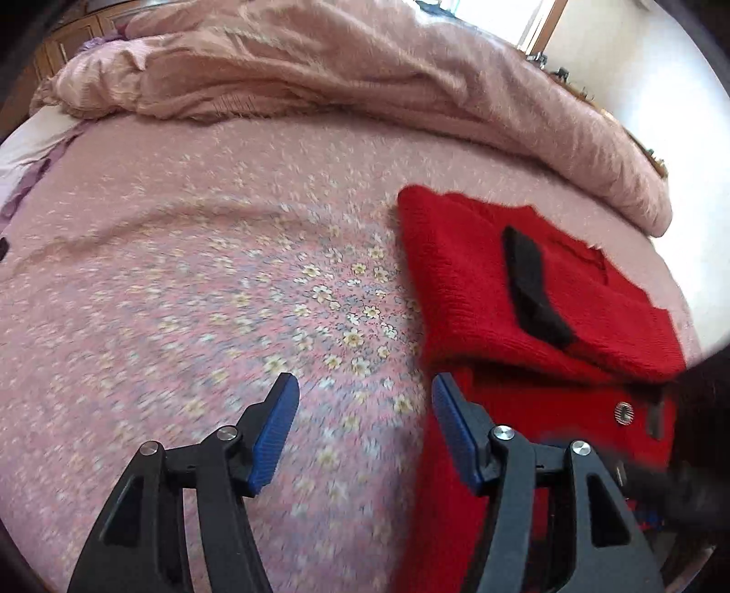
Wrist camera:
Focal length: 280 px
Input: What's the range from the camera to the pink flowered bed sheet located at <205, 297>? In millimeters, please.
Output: roughly 148 mm
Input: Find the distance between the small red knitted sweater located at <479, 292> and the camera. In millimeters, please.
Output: roughly 156 mm
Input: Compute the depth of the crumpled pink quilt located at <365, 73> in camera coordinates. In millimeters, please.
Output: roughly 247 mm
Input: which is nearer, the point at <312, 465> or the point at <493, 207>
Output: the point at <312, 465>
